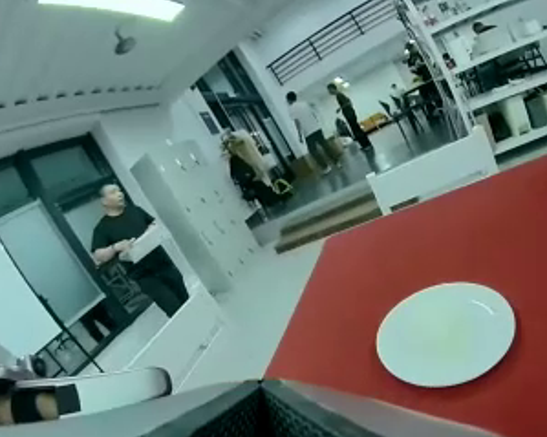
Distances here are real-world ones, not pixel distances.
Measured point to point, pixel column 193, row 264 and pixel column 64, row 90 are 212cm apart.
Out of pixel column 280, row 320 and pixel column 335, row 330, closest to the camera is pixel column 335, row 330.
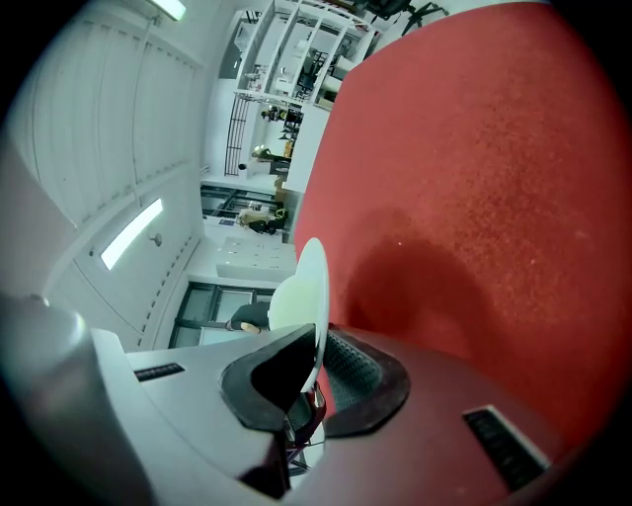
Measured point to point, pixel column 195, row 170 and pixel column 222, row 297 are 240cm apart.
Out of pixel column 286, row 262 and pixel column 436, row 253, closest to the camera is pixel column 436, row 253.
